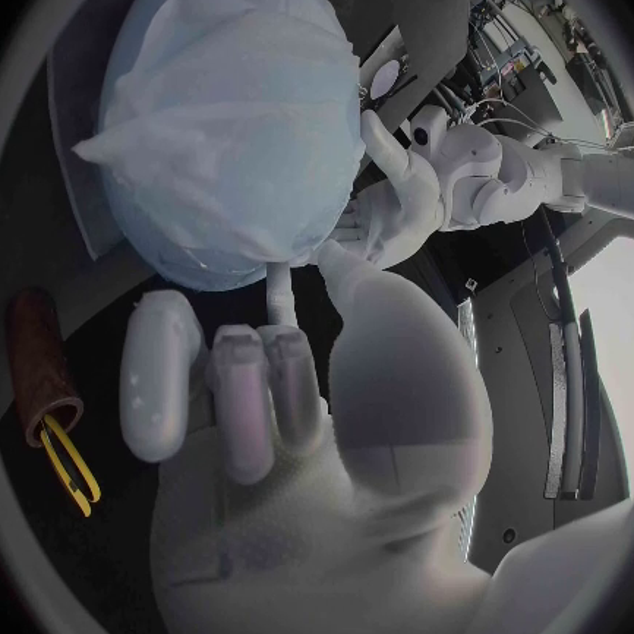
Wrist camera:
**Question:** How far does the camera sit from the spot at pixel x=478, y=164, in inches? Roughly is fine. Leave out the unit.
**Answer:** 5

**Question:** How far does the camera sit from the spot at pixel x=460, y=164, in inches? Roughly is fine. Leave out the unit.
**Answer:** 6

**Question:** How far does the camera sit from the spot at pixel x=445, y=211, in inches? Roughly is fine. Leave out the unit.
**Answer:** 7

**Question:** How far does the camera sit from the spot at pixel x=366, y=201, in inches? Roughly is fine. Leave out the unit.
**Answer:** 9

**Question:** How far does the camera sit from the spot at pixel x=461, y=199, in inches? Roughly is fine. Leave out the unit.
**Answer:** 7

